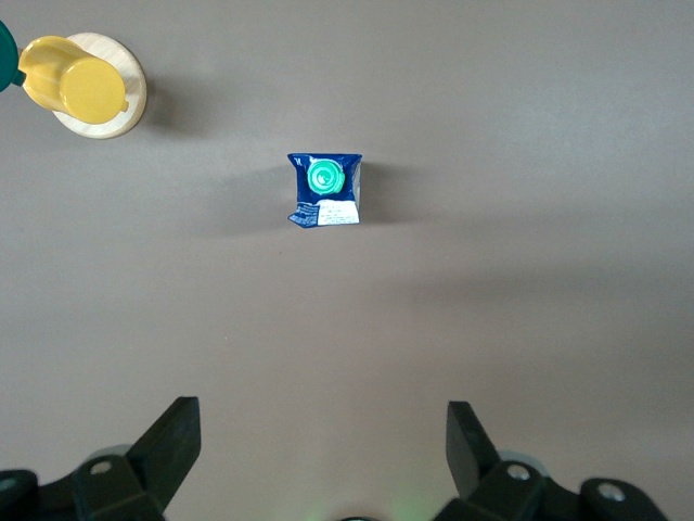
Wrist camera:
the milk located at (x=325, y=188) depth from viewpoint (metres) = 0.387
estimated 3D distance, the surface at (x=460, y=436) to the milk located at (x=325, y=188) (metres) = 0.289
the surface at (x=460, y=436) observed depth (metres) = 0.133
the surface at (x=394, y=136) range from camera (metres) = 0.571
